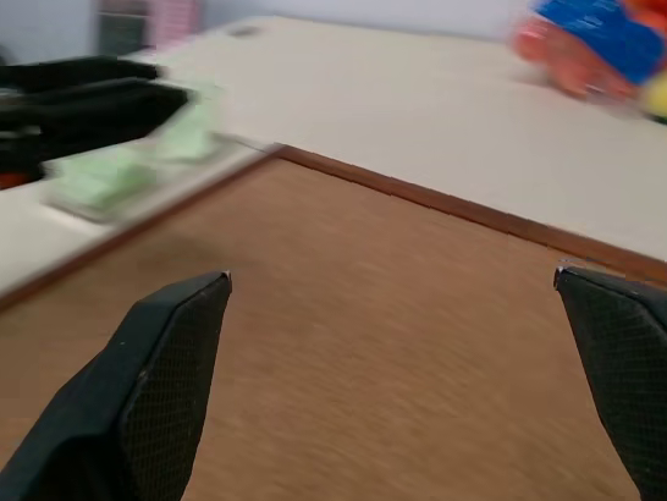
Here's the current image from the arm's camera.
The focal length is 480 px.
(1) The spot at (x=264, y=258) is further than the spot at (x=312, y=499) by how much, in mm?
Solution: about 113mm
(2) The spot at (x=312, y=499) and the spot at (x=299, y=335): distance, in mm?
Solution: about 78mm
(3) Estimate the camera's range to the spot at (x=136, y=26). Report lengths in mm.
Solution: about 993mm
